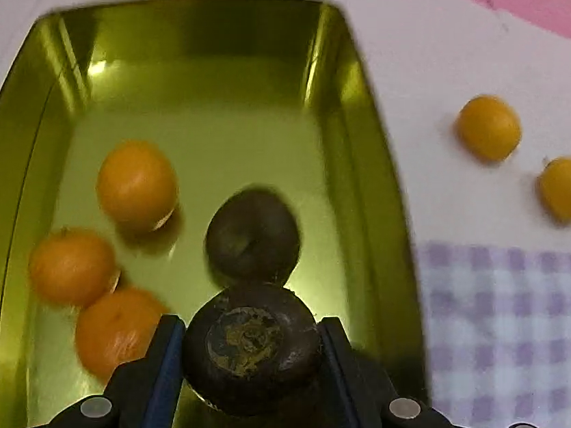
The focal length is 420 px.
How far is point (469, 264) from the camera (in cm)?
19.1
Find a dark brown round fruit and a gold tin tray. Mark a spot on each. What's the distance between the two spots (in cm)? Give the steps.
Dark brown round fruit: at (251, 349), depth ≈ 10.3 cm
Gold tin tray: at (247, 89), depth ≈ 23.5 cm
Gap in the image plane ≈ 10.7 cm
Depth gap = 23.5 - 10.3 = 13.2 cm
Total distance = sqrt(gap in the image plane^2 + depth gap^2) = sqrt(10.7^2 + 13.2^2) = 17.0 cm
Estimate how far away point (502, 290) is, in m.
0.185
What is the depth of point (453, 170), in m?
0.217
